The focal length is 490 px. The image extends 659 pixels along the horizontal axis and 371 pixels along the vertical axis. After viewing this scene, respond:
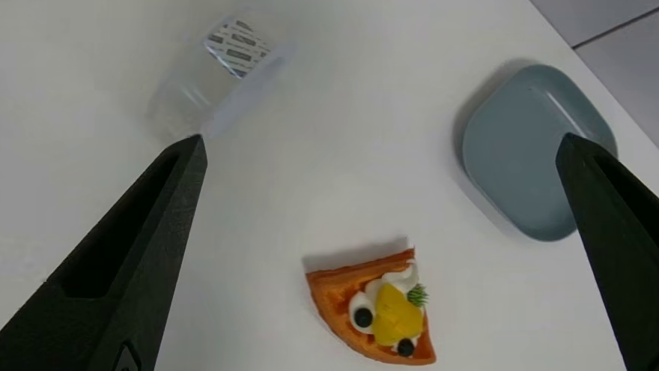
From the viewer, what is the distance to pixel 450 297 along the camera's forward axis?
40.3 centimetres

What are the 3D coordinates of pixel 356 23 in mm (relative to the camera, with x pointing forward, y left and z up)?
(400, -23, 135)

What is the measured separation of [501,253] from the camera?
41.9 centimetres

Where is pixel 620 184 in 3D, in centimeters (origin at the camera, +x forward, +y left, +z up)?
(9.8, -5.9, 0.0)

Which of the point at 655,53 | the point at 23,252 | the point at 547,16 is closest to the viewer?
the point at 23,252

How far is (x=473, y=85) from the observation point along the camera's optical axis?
1.392ft

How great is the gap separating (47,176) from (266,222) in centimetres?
15.4

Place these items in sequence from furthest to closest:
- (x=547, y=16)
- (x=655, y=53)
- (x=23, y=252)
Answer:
1. (x=547, y=16)
2. (x=655, y=53)
3. (x=23, y=252)

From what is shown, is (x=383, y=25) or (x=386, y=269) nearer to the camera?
(x=386, y=269)

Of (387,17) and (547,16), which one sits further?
(547,16)

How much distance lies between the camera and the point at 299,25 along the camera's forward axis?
38.7 cm

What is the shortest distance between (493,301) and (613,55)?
9.62 inches

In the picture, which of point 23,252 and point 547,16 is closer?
point 23,252

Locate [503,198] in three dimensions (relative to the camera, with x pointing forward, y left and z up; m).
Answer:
(0.413, -0.149, -0.011)

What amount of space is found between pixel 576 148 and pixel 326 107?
11.46 inches

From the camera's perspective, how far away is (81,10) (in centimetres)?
34.7

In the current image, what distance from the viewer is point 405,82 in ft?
1.337

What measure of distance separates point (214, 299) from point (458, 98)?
26.0 centimetres

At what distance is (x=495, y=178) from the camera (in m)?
0.413

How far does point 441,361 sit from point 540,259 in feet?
0.416

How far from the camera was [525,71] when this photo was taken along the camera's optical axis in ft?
1.376

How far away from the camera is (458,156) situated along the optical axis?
0.414 metres

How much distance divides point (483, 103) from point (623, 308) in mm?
341
